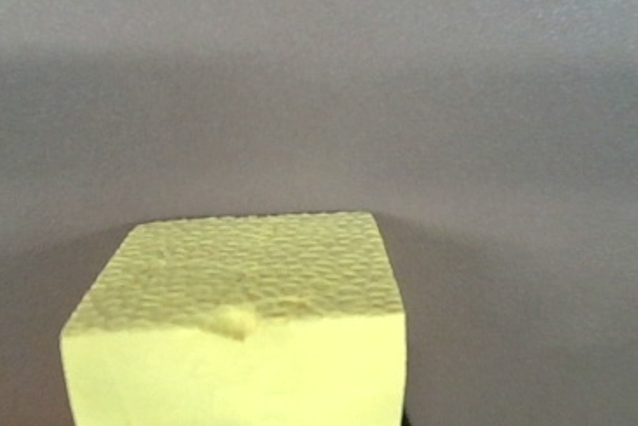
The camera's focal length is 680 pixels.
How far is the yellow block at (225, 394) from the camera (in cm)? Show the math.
Real span ≈ 5.5 cm
Endpoints: (70, 394), (402, 394)
Span in pixels = 402 − 70 = 332 px
Distance from the camera = focal length × real span / span in pixels = 680 × 5.5 / 332 = 11.3 cm
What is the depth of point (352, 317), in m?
0.11
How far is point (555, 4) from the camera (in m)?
0.16
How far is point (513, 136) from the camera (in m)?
0.16
